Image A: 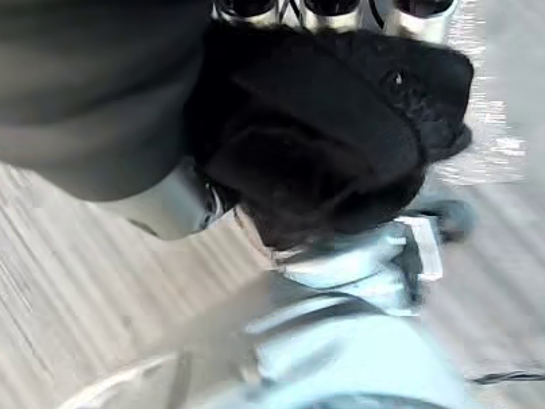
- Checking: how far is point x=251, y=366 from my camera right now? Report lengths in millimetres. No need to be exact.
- about 107 mm
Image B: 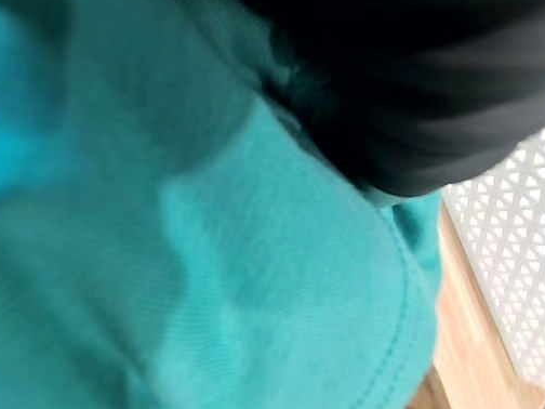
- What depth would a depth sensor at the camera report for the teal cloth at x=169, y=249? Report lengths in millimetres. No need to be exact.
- about 55 mm
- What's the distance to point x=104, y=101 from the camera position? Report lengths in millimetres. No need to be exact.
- about 54 mm
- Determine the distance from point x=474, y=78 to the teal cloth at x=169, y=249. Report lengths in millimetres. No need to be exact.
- about 64 mm
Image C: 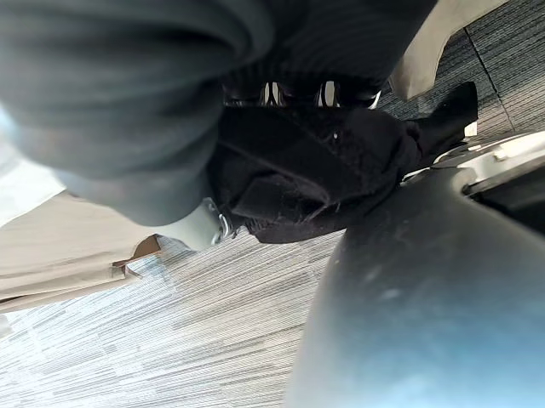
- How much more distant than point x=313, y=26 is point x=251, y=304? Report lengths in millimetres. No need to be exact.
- about 767 mm
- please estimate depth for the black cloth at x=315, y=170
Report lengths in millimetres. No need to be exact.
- about 105 mm
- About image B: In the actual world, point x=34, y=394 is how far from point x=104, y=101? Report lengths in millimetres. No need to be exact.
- about 45 mm
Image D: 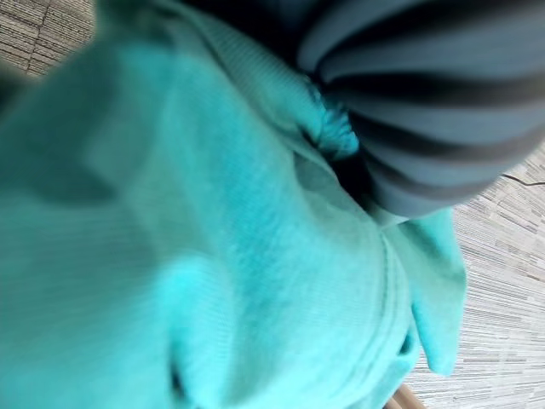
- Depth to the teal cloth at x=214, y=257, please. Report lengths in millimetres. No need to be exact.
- about 56 mm
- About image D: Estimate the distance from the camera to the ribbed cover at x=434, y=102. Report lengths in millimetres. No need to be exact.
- about 56 mm
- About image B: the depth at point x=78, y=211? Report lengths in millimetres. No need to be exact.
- about 49 mm
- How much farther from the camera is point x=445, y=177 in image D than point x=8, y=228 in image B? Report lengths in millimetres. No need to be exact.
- 26 mm
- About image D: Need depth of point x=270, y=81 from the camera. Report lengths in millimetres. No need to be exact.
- about 63 mm
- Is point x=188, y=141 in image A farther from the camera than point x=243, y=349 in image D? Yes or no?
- yes
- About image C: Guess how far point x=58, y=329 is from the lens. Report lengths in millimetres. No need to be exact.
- about 1030 mm
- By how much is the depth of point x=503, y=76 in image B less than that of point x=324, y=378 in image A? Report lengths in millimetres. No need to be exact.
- 42 mm
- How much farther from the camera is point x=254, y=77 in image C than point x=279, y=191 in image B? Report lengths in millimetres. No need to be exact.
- 23 mm
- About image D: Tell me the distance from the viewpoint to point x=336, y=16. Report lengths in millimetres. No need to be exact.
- about 53 mm
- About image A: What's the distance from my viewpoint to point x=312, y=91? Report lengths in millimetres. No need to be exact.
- about 94 mm
